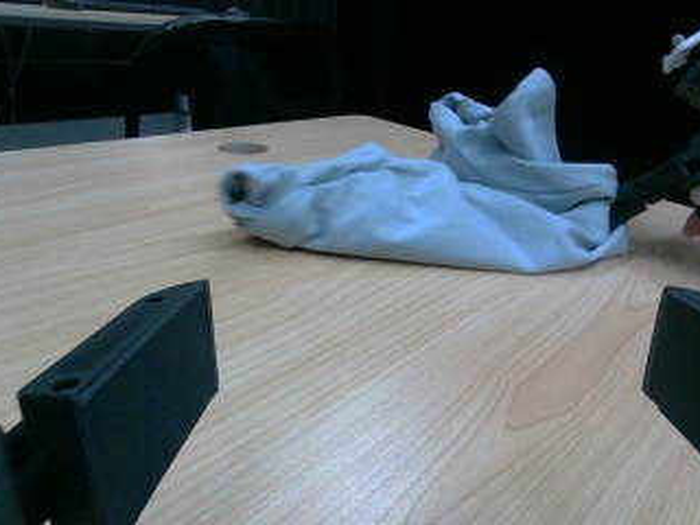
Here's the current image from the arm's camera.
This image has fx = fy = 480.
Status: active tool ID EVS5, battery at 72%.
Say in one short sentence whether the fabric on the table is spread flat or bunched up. It is bunched up.
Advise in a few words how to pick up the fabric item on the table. Pinch a raised fold and lift
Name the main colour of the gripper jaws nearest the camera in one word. Black
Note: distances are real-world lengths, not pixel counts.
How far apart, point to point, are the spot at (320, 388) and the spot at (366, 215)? approximately 11.9cm
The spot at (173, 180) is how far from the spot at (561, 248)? approximately 29.8cm
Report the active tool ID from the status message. EVS5
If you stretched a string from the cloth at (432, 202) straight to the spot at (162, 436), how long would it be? approximately 23.2cm
